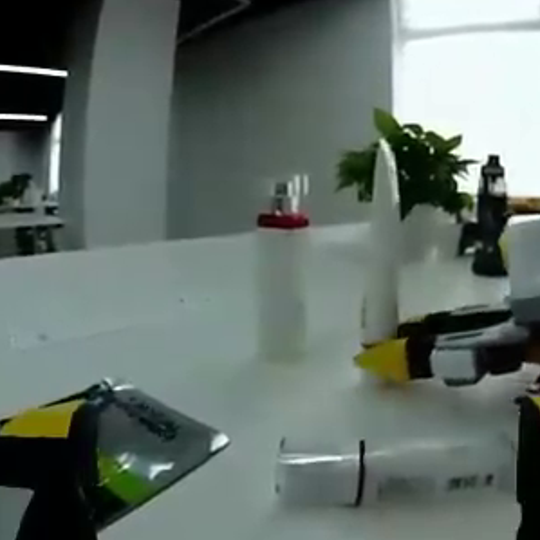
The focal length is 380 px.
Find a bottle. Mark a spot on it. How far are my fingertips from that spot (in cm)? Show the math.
Where the fingertips would meet: pixel (290, 379), depth ≈ 12.4 cm
Bottle: pixel (282, 228), depth ≈ 32.1 cm
Ahead = object depth - fingertip depth = 32.1 - 12.4 = 19.7 cm
Right of the fingertips ≈ -1.1 cm
Down from the fingertips ≈ -5.3 cm
Total distance = √(ahead² + right² + down²) = √(19.7² + (-1.1)² + (-5.3)²) = 20.4 cm
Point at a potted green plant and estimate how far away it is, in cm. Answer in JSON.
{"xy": [430, 168], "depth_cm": 89.4}
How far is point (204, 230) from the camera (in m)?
3.53
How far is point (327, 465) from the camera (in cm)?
15.6
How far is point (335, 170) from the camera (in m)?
2.65
